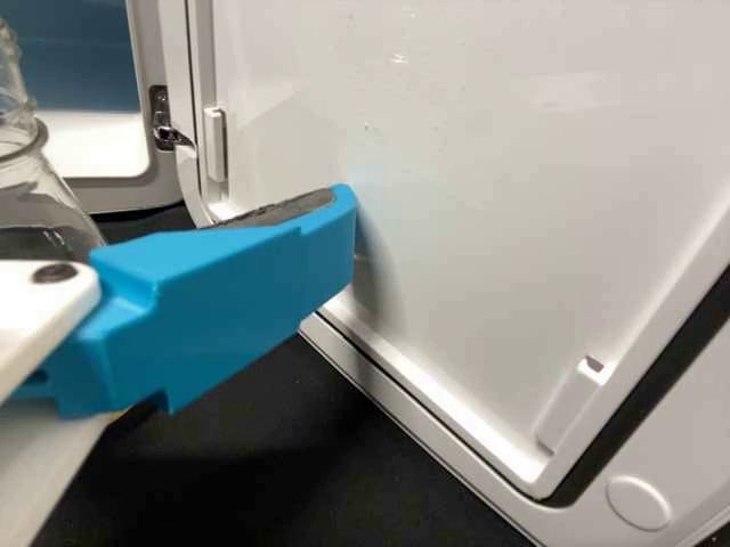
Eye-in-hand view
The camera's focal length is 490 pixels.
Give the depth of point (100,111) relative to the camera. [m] roughly 0.354 m
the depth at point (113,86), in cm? roughly 37.5 cm
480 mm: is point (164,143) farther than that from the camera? no
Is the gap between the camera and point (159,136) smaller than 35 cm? yes
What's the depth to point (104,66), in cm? roughly 38.8 cm
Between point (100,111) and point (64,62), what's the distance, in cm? roughly 6.9 cm
